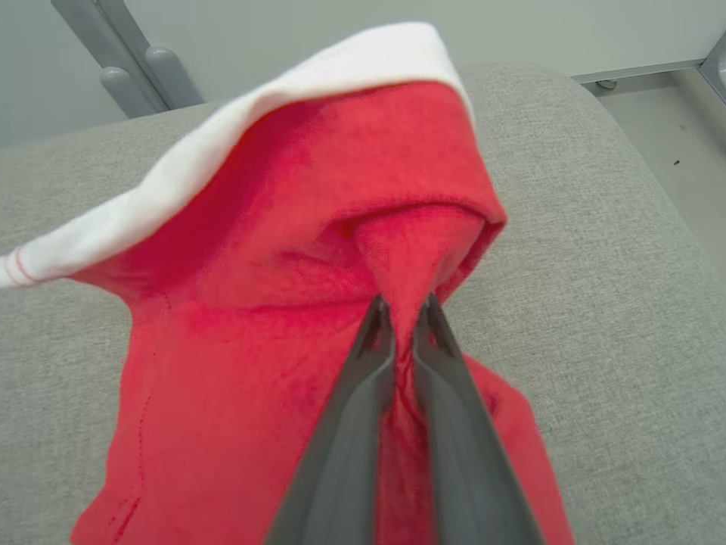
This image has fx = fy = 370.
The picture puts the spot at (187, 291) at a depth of 17cm.
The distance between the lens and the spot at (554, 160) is 21cm.
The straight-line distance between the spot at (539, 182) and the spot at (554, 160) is 2cm.
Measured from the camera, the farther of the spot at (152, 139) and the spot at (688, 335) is the spot at (152, 139).
